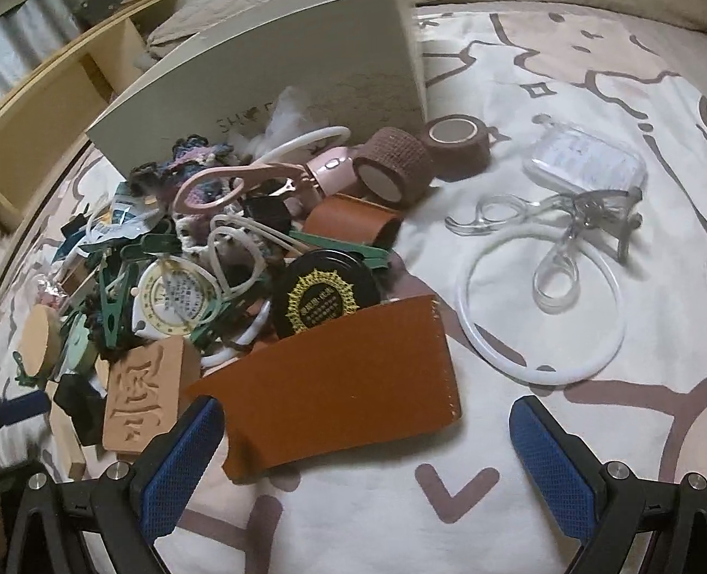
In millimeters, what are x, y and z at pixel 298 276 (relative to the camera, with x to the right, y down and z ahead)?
(-23, -4, 139)

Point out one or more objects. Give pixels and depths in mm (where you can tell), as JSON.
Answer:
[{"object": "clear eyelash curler", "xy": [579, 216]}, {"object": "white ring", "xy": [544, 308]}, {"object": "brown leather sleeve", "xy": [339, 390], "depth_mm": 106}]

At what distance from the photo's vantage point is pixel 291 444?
11.1 centimetres

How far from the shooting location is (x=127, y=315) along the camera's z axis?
0.537ft

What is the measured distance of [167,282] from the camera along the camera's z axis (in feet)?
0.548

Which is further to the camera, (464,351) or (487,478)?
(464,351)

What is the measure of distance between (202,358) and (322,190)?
0.116 metres

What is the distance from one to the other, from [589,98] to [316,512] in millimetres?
338

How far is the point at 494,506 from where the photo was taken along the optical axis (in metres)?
0.089

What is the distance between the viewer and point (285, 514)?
0.107 meters

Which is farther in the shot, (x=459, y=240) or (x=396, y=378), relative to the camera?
(x=459, y=240)

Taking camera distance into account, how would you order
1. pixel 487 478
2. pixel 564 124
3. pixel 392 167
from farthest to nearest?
pixel 564 124 > pixel 392 167 > pixel 487 478

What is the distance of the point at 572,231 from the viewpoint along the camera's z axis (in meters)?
0.137

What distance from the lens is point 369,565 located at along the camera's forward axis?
8.8 centimetres

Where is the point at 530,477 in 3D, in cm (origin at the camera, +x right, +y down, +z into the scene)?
(6.1, 6.6, 9.1)

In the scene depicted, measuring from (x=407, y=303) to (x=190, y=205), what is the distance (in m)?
0.128

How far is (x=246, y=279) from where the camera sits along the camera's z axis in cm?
16.1

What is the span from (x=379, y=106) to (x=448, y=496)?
220mm
